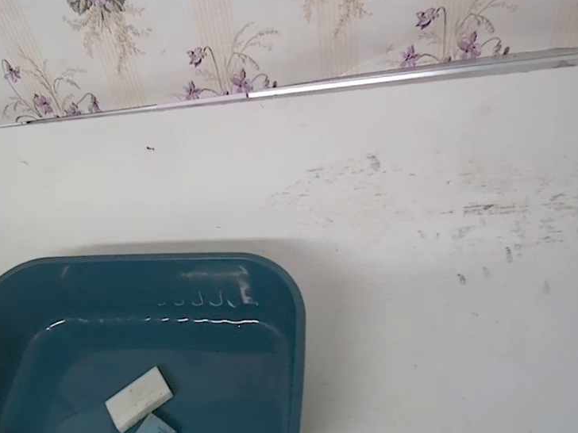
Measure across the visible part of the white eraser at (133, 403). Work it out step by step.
Real span ≈ 4.5 cm
Edge pixels: (112, 419), (164, 381)
Apparent span = √((164 - 112)² + (419 - 381)²) = 64 px
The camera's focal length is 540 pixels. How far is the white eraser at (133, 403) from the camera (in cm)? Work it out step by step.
Distance from the camera = focal length · real span / apparent span = 540 · 4.5 / 64 = 38.0 cm
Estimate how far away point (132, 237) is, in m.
0.491
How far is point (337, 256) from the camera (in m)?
0.430
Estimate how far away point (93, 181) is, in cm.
54.5
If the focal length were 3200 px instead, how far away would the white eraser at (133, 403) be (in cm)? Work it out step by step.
Distance from the camera = focal length · real span / apparent span = 3200 · 4.5 / 64 = 225.0 cm
